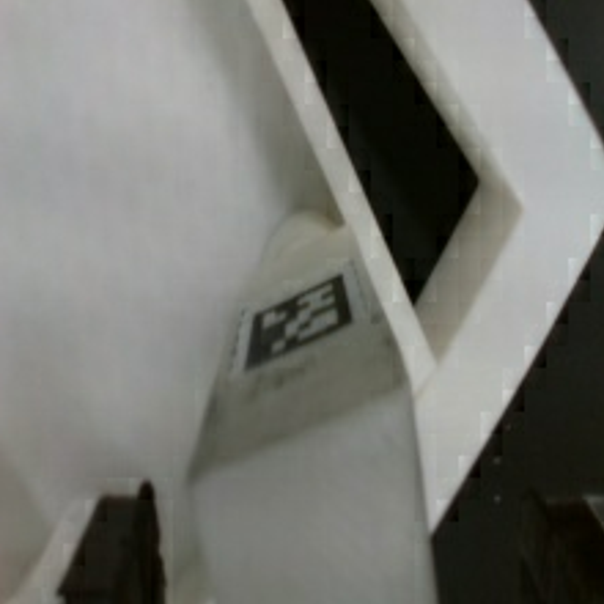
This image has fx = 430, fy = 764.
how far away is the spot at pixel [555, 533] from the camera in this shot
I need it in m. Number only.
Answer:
0.074
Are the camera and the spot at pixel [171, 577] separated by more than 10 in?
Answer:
No.
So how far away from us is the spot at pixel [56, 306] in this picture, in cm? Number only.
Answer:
14.3
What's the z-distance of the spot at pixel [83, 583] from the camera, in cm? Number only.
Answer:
7.0
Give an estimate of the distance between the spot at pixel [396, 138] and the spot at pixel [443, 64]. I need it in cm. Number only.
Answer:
3.0
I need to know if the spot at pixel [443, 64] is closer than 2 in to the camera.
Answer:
No.
